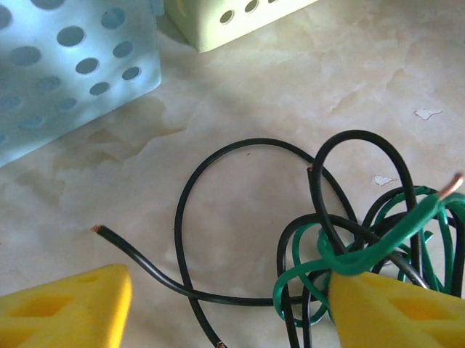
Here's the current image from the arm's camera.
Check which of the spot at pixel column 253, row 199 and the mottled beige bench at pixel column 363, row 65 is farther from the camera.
The mottled beige bench at pixel column 363, row 65 is more distant.
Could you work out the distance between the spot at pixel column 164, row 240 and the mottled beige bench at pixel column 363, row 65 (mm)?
About 149 mm apart.
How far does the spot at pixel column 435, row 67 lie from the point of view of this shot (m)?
Its depth is about 0.173 m.
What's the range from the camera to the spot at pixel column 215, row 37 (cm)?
It's about 14.8 cm away.
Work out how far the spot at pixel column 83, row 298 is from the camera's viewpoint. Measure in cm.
Maybe 6.9 cm.
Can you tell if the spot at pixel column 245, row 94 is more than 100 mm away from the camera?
yes
